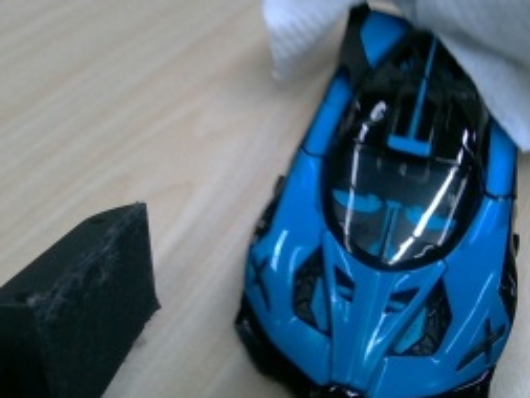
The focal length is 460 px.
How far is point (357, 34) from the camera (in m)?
0.16
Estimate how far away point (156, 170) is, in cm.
16.2
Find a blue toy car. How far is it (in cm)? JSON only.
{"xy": [376, 319], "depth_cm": 10.9}
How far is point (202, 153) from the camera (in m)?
0.17
